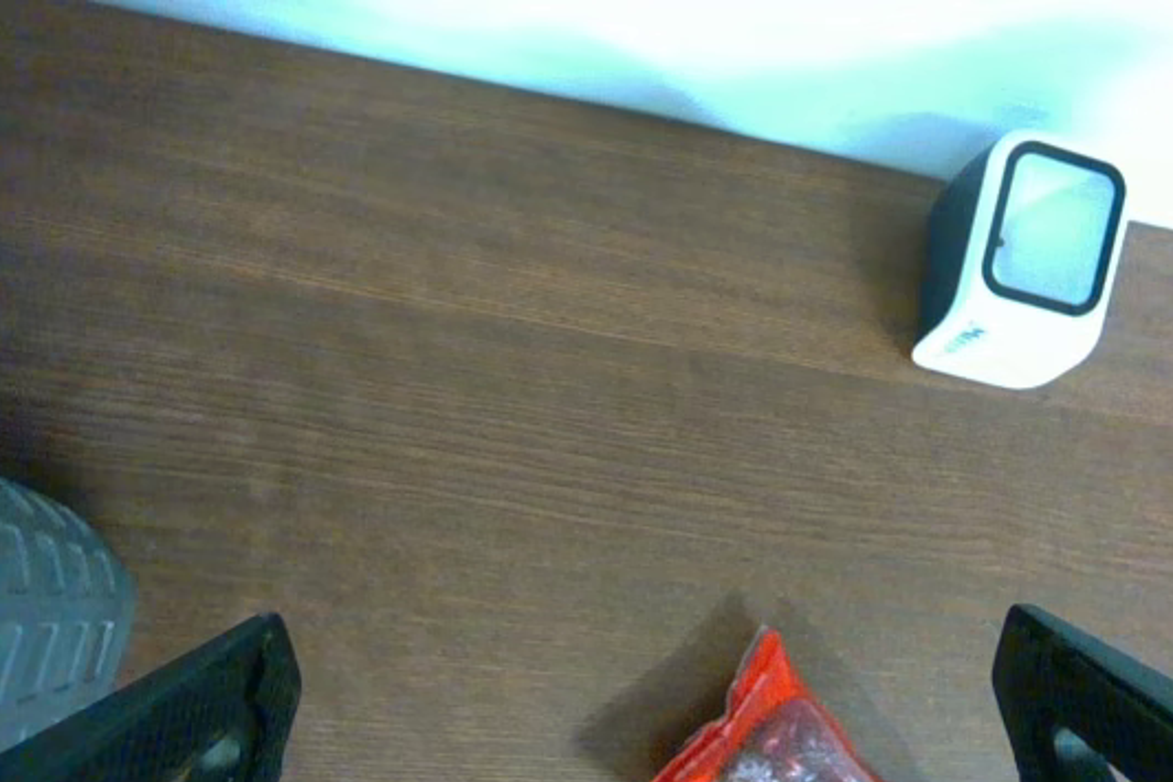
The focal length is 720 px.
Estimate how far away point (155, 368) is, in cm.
35.4
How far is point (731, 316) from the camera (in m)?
0.420
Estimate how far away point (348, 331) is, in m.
0.377
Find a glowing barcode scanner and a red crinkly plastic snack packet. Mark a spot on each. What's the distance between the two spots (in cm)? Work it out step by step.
Glowing barcode scanner: pixel (1028, 221), depth ≈ 38.4 cm
Red crinkly plastic snack packet: pixel (773, 750), depth ≈ 32.9 cm
Offset across the image ≈ 29.7 cm
Depth offset = 38.4 − 32.9 = 5.5 cm
Straight-line distance = √(offset across the image² + depth offset²) = √(29.7² + 5.5²) = 30.2 cm
